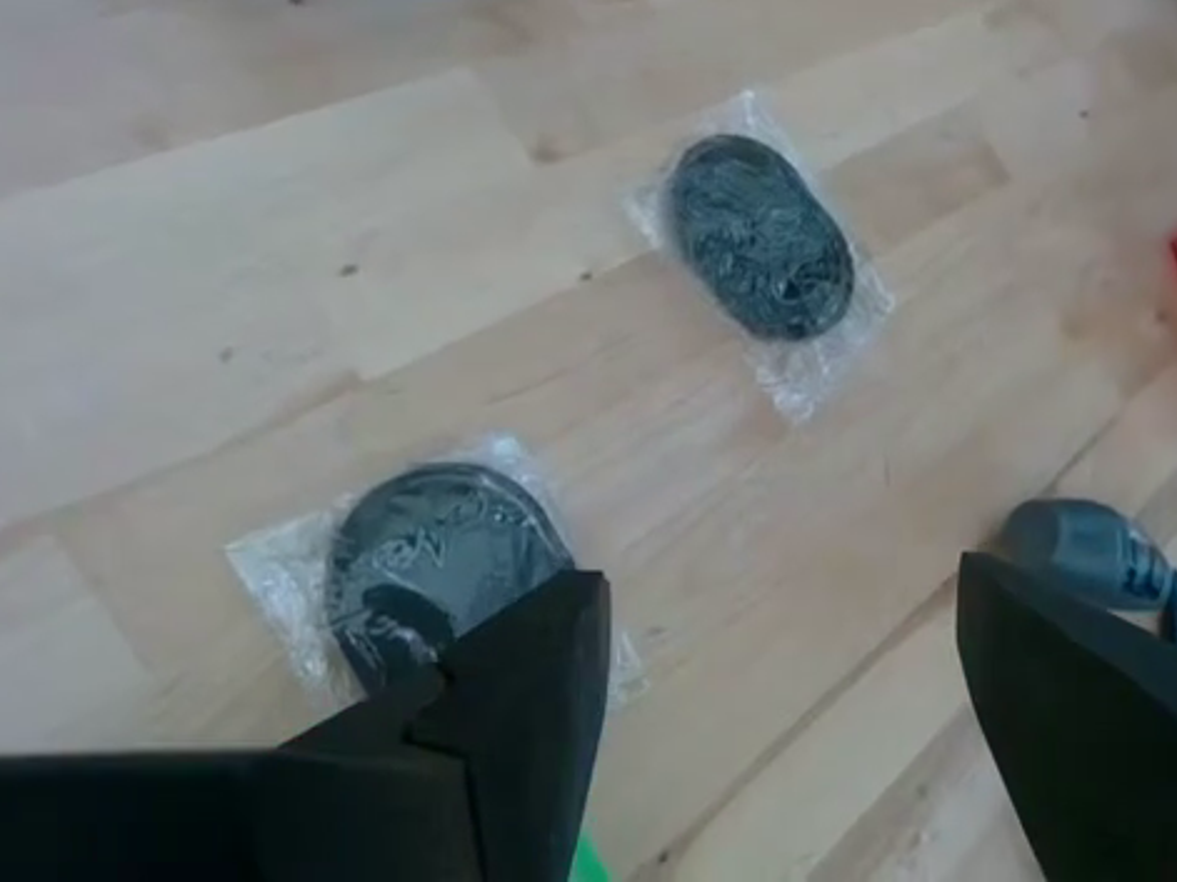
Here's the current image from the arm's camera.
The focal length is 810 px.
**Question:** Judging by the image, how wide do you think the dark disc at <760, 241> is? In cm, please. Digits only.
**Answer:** 9.6

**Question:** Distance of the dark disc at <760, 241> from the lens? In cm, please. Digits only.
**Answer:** 34.8

